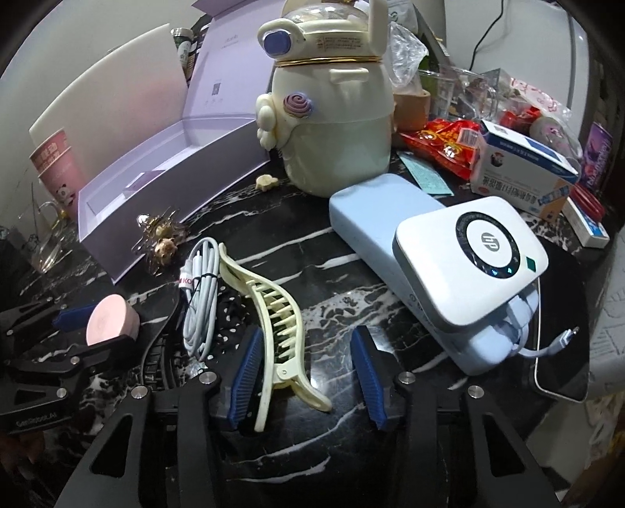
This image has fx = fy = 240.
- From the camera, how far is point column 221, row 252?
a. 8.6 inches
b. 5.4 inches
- b
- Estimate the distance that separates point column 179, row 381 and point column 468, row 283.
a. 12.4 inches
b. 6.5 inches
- b
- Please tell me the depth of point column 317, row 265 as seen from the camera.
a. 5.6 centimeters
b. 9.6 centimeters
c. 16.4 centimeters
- c
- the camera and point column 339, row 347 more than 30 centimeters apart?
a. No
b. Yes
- a
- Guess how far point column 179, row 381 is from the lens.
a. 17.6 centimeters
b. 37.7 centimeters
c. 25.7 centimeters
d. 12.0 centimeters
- d
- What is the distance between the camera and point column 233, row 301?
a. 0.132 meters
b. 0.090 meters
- a
